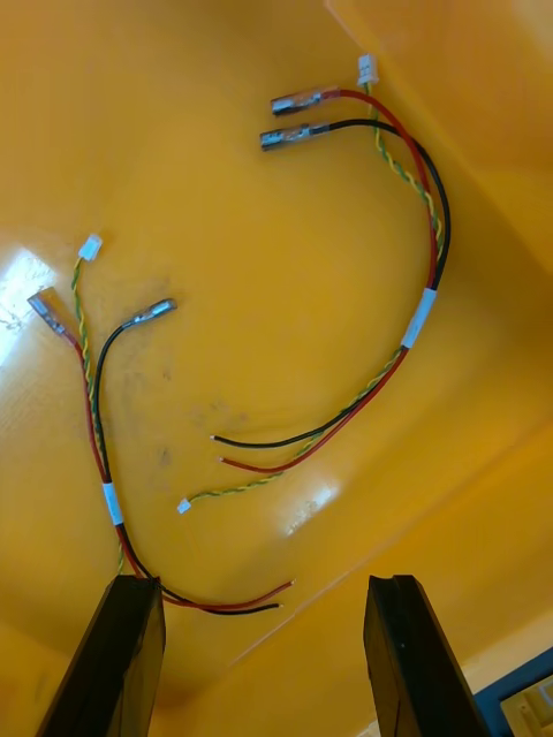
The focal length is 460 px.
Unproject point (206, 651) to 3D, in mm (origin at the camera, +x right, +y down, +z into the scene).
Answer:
(-32, 154, 245)

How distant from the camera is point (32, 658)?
235 mm

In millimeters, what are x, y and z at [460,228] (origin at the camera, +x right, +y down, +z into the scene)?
(72, -52, 167)

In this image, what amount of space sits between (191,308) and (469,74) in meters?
0.120

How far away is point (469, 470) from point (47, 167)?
210 millimetres

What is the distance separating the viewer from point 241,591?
0.752ft

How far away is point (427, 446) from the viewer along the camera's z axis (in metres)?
0.200

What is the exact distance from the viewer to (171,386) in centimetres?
18.7

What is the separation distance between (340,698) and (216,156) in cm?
22.0

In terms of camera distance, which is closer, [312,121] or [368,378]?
[312,121]

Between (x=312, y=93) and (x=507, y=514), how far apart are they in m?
0.175

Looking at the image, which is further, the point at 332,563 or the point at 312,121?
the point at 332,563

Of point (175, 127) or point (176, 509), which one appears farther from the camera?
point (176, 509)

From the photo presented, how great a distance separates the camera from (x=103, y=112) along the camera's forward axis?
0.496 feet

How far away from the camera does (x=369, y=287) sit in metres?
0.174

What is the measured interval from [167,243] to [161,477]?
0.335 ft

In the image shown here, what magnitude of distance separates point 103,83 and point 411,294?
0.131 m

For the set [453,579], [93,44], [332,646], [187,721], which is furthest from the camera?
[187,721]

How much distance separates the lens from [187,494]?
0.207 meters

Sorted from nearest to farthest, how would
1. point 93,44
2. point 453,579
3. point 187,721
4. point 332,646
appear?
point 93,44
point 453,579
point 332,646
point 187,721

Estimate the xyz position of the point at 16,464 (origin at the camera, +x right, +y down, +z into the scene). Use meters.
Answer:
(-0.111, 0.043, 0.200)

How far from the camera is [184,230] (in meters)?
0.165

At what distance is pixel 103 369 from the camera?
0.604 feet
